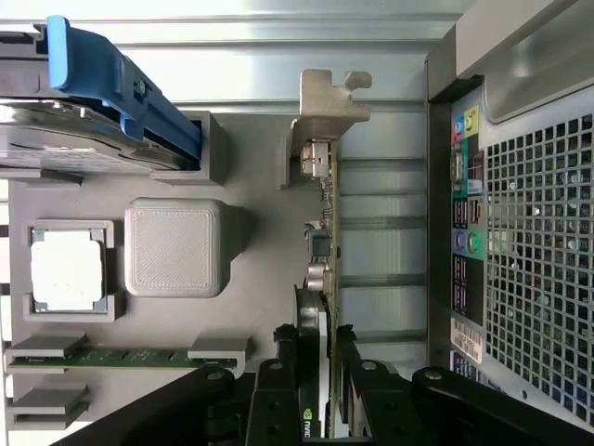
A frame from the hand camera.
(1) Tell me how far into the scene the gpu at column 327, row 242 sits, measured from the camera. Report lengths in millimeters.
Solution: 157 mm.
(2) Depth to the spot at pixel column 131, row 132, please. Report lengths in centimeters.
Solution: 11.6 cm.
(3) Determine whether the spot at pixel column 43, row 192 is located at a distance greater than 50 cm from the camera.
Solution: No.
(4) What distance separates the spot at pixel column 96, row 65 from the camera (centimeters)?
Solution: 8.9 cm.
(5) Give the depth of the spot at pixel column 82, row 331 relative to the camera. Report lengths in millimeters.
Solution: 242 mm.
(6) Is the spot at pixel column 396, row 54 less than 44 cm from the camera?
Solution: Yes.
